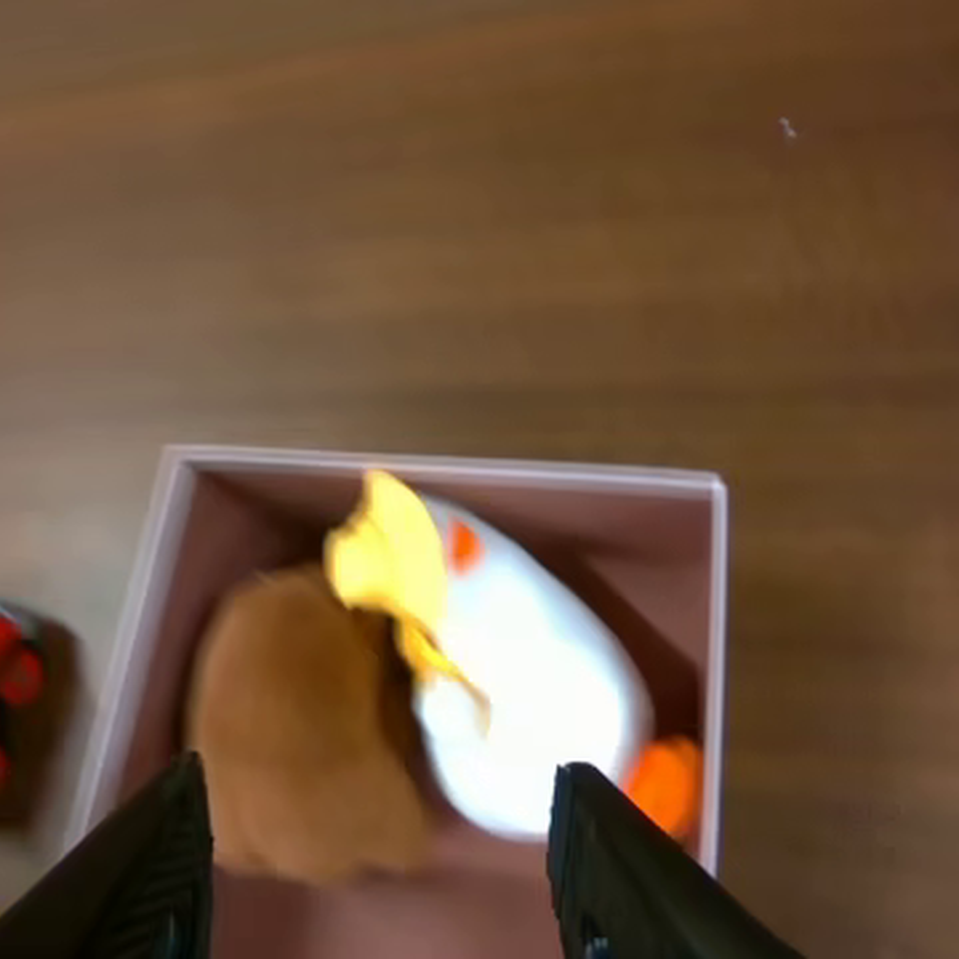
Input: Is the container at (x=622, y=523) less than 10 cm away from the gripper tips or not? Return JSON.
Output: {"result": false}
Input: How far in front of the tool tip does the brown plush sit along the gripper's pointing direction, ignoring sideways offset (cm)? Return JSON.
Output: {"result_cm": 15.5}
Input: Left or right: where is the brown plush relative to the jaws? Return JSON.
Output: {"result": "left"}
